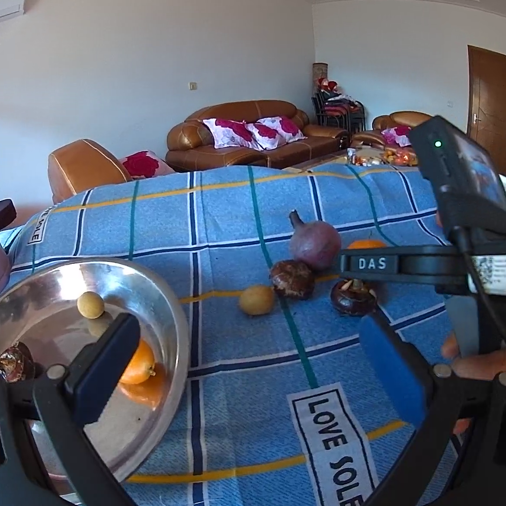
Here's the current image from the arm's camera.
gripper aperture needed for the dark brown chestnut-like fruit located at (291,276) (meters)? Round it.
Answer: 0.04 m
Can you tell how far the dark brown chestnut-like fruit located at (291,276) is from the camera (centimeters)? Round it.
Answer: 22 cm
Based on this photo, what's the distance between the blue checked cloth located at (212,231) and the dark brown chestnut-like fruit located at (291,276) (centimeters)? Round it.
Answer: 13 cm
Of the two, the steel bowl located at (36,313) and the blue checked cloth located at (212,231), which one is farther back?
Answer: The blue checked cloth
